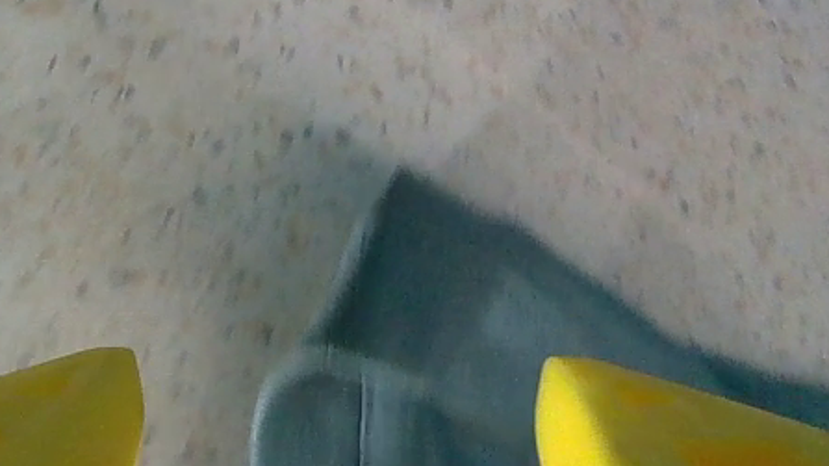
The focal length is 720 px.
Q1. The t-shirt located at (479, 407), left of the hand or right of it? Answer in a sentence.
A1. For alignment with the t-shirt located at (479, 407), the direction of travel is right.

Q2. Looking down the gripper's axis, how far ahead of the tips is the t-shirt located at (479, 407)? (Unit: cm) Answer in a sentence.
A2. Looking down the gripper's axis, the fingertips are behind the t-shirt located at (479, 407) by 5.3 cm.

